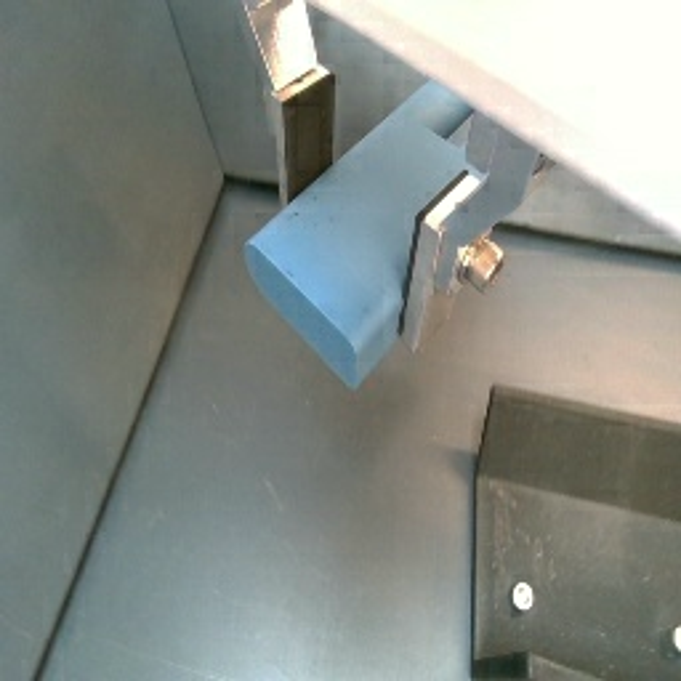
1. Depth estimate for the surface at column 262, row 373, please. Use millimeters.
273 mm.
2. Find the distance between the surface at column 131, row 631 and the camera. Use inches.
8.4 in.
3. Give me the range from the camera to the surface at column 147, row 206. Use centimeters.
28.1 cm.
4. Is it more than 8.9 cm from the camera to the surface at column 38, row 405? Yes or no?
Yes.
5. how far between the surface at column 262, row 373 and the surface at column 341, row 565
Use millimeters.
103 mm.
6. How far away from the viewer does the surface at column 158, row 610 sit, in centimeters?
21.8 cm.
